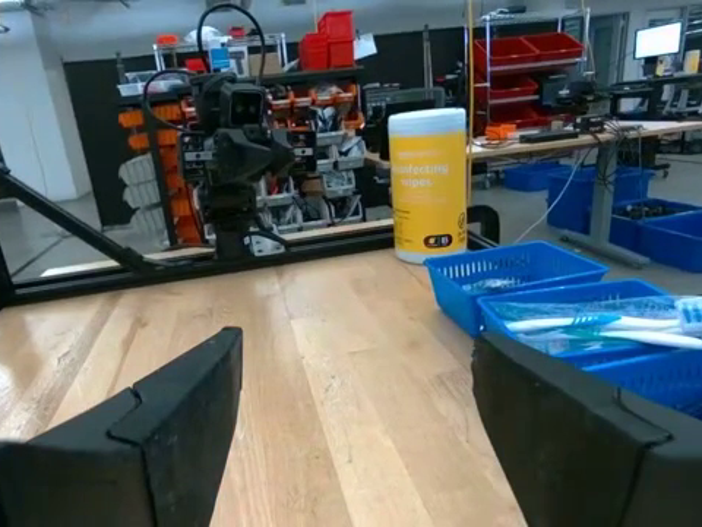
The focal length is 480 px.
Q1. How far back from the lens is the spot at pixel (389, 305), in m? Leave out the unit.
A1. 0.592

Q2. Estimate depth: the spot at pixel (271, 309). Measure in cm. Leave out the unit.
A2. 60.5

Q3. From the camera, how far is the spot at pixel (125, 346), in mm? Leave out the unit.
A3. 530

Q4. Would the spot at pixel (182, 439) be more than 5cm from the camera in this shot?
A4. yes

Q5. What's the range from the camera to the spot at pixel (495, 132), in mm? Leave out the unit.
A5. 2638

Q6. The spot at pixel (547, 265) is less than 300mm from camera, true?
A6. no

